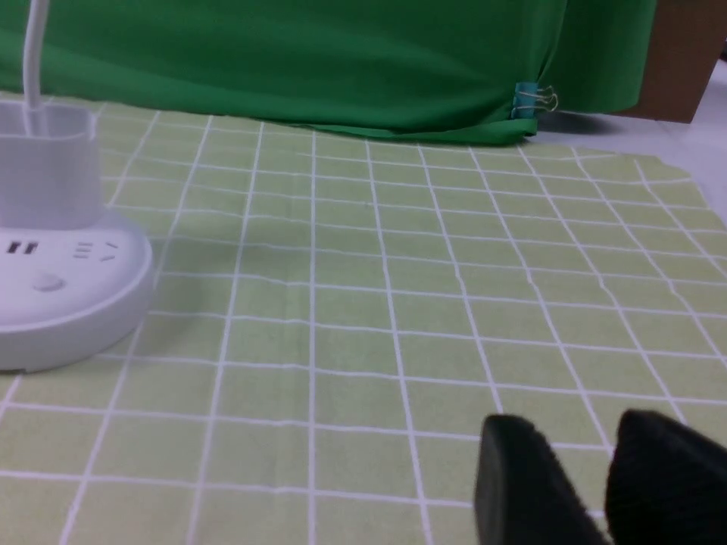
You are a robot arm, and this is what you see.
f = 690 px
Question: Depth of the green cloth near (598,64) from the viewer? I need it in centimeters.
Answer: 64.8

